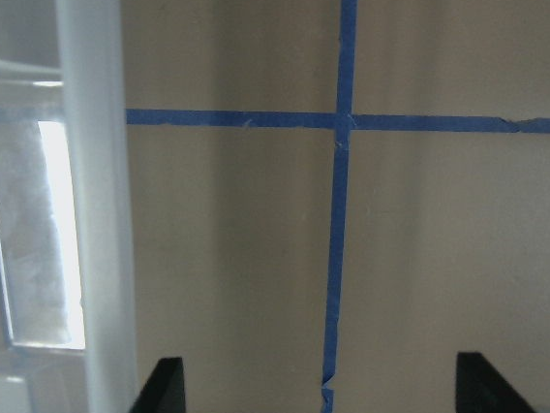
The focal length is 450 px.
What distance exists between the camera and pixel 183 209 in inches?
12.31

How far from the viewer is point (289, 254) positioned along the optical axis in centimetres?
32.0

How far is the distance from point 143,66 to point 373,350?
0.848 ft

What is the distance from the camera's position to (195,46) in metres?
0.282

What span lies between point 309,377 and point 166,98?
23.1cm

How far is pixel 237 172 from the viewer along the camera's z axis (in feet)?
0.998

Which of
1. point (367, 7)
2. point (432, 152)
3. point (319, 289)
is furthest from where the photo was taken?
point (319, 289)

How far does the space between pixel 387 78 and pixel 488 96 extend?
66mm

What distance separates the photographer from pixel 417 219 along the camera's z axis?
1.019ft

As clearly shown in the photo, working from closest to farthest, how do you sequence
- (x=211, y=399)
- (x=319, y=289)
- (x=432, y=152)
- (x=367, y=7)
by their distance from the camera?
(x=367, y=7) < (x=432, y=152) < (x=319, y=289) < (x=211, y=399)

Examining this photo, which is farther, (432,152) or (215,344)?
(215,344)

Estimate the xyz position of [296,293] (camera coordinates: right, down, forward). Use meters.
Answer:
(0.016, 0.063, 0.328)

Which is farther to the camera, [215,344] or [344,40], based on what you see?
[215,344]

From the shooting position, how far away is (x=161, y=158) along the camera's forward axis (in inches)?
11.92

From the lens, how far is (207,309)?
0.334 m

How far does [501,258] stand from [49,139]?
1.052 ft

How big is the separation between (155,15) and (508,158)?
0.246 meters

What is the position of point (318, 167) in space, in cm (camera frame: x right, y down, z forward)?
(2.9, -2.6, 30.2)

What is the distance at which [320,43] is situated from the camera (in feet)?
0.918

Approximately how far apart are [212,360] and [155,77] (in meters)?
0.210

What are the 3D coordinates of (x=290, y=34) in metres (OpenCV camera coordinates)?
(0.009, -0.107, 0.279)

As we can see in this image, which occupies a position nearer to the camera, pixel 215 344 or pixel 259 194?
pixel 259 194

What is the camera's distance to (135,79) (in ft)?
0.947
